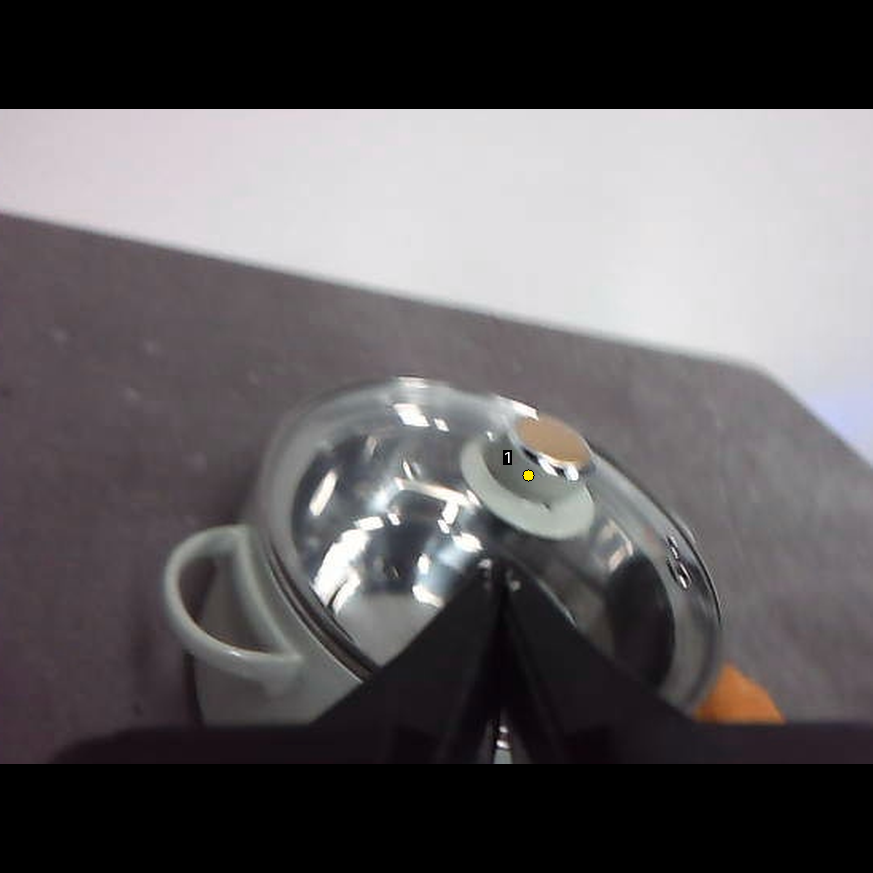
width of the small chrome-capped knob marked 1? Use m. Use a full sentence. In reality, the small chrome-capped knob marked 1 is 0.054 m wide.
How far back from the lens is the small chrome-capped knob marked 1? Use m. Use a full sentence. Looking through the camera, the small chrome-capped knob marked 1 is about 0.315 m away.
